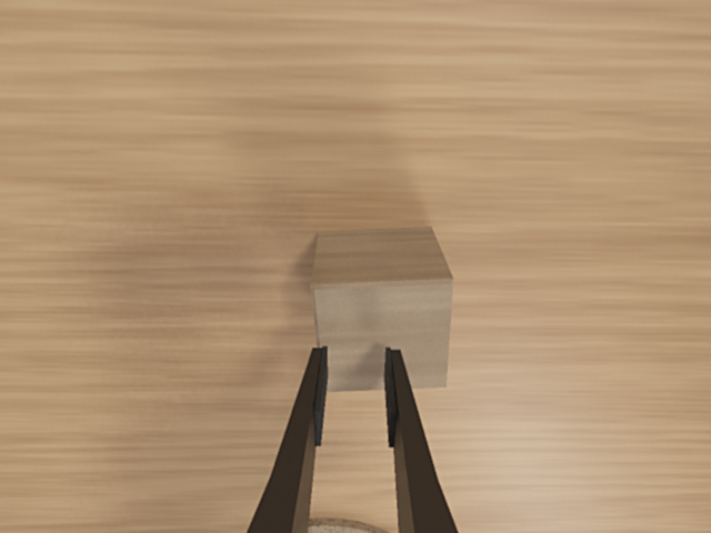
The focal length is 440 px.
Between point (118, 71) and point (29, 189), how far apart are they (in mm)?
49

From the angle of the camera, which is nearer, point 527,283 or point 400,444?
point 400,444

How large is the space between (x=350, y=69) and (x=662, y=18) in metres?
0.08

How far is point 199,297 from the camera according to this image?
0.16 metres

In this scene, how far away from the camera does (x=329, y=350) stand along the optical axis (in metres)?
0.12

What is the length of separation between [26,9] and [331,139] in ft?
0.28

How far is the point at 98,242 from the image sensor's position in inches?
5.78

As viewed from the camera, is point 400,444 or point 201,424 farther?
point 201,424

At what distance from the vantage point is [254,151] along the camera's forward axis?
13.3 cm

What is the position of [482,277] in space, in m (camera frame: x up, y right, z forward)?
(-0.004, 0.044, 0.154)

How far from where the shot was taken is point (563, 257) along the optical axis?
151mm

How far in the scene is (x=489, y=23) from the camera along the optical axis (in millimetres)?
118

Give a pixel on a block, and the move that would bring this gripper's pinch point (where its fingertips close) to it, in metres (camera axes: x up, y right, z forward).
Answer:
(382, 305), offset (0.015, 0.007, 0.000)

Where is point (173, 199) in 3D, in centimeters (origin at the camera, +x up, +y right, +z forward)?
(2.1, -5.7, 14.0)

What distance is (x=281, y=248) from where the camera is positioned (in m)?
0.15

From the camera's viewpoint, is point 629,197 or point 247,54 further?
point 629,197

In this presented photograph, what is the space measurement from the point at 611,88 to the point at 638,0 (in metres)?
0.02

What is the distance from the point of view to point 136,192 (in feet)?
0.46
